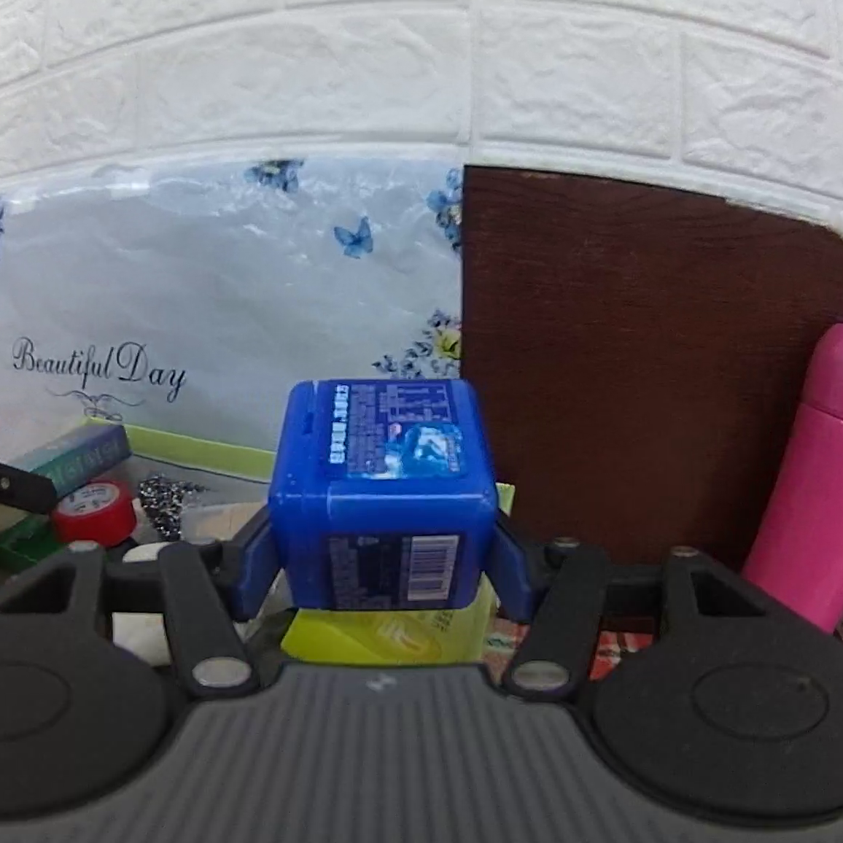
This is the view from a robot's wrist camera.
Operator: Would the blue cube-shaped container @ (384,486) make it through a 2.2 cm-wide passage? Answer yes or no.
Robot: no
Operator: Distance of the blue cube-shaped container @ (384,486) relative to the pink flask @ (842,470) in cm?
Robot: It's about 20.0 cm.
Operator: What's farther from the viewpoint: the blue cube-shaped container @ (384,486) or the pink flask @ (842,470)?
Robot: The pink flask is further away.
